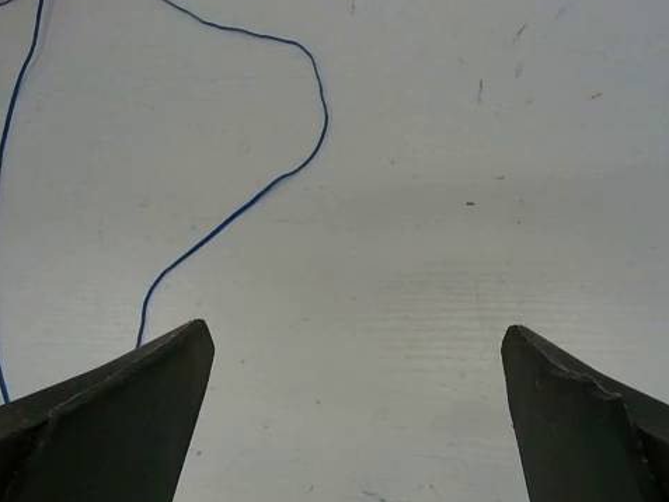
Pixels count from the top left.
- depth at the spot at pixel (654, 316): 25.3 centimetres
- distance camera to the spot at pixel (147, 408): 11.2 centimetres
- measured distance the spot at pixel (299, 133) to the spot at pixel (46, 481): 27.9 centimetres
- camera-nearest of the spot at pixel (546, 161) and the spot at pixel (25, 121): The spot at pixel (546, 161)
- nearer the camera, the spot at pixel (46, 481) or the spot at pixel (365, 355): The spot at pixel (46, 481)
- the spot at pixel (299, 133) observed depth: 33.8 centimetres
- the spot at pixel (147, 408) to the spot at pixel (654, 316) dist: 23.9 centimetres
